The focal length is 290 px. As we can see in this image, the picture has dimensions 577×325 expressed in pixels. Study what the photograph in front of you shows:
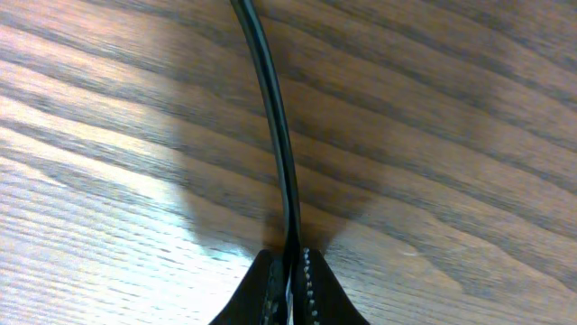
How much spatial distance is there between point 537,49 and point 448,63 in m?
0.022

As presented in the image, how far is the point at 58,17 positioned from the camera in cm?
7.4

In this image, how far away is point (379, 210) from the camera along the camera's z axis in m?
0.091

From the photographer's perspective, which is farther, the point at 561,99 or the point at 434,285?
the point at 434,285

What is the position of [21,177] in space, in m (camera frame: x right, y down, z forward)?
(-0.083, 0.004, 0.089)

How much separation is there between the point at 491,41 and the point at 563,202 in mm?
56

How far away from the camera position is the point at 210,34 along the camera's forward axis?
0.075 meters

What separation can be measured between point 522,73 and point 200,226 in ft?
0.333

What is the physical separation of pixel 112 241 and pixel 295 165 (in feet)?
0.218

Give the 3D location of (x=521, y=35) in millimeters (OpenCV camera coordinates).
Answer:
(58, -32, 73)

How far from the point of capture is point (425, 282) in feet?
0.327

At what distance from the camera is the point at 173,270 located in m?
0.100

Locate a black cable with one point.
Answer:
(270, 117)

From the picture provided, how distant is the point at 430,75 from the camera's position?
0.252ft

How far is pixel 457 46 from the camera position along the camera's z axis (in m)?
0.074

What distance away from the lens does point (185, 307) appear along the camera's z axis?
4.16 inches
